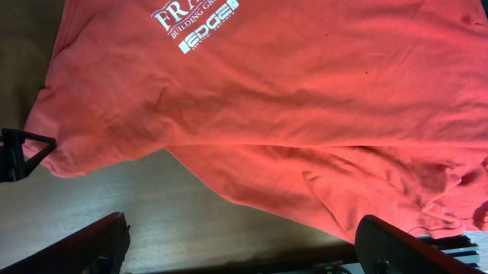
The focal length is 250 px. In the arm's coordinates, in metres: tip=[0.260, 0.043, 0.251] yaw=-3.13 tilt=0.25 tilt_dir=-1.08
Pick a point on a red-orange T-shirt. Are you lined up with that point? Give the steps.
Red-orange T-shirt: at (310, 99)
Going straight down, the gripper lands at: (264, 122)
Offset right in the picture ≈ 0.061 m
Offset up in the picture ≈ 0.033 m
Picture right, in the arm's axes = (cos(yaw), sin(yaw)) = (cos(-3.13), sin(-3.13)) = (-1.000, -0.012)
Picture up, in the arm's axes = (-sin(yaw), cos(yaw)) = (0.012, -1.000)
Move = offset right × picture right + offset up × picture up = 0.061 × (-1.000, -0.012) + 0.033 × (0.012, -1.000) = (-0.061, -0.034) m
Goal = tip + move = (0.260, 0.043) + (-0.061, -0.034) = (0.199, 0.009) m
Length of the move = √((-0.061)² + (-0.034)²) = 0.070 m
Lined up (within 0.02 m)? 0.070 ≥ 0.02, so no
